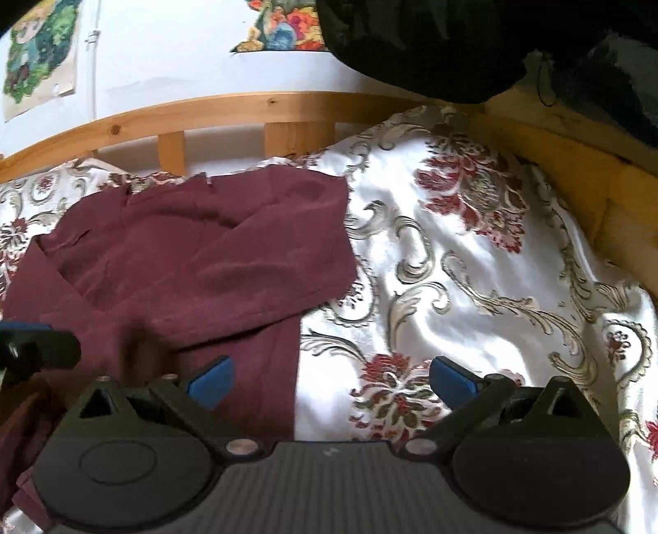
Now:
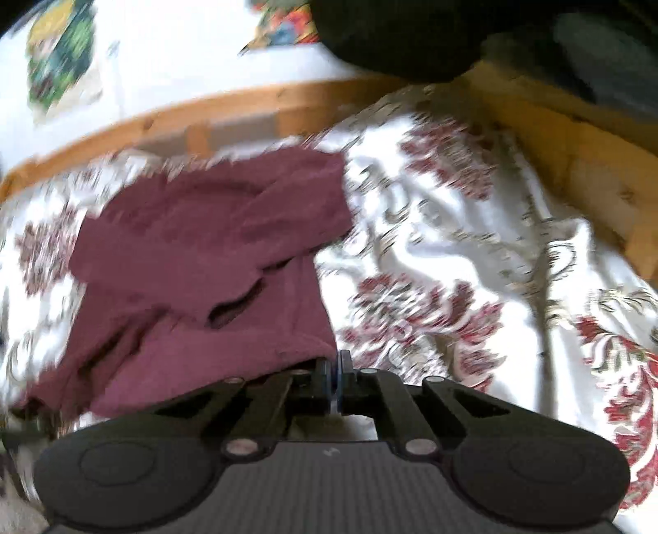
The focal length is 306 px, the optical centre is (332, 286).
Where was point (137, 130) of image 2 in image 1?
[105, 134]
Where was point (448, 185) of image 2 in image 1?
[476, 232]
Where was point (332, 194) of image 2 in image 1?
[331, 234]
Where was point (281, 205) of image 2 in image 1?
[261, 246]
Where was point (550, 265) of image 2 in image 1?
[619, 355]
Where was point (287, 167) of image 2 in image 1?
[272, 194]
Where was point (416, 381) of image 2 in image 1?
hidden
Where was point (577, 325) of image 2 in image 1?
[648, 438]
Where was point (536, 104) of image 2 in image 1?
[573, 140]
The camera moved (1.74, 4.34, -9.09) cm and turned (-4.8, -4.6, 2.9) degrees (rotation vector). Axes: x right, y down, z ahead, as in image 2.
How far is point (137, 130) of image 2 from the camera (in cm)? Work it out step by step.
Match in image 1: (105, 134)
Lens distortion: too large to triangulate
Depth by eye ≈ 48.0 cm
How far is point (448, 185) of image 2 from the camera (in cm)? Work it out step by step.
Match in image 1: (476, 232)
Lens distortion: too large to triangulate
Depth by eye ≈ 36.0 cm
